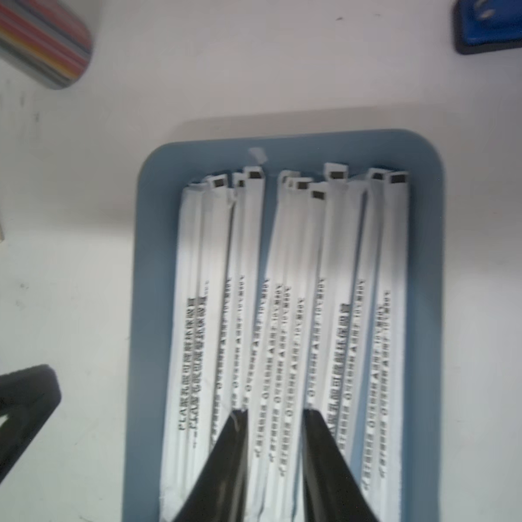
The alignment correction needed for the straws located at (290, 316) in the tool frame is 1.6 centimeters to the right and 3.4 centimeters down.
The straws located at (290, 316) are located 10.7 centimeters from the end effector's fingertips.
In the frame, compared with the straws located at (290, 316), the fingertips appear lower.
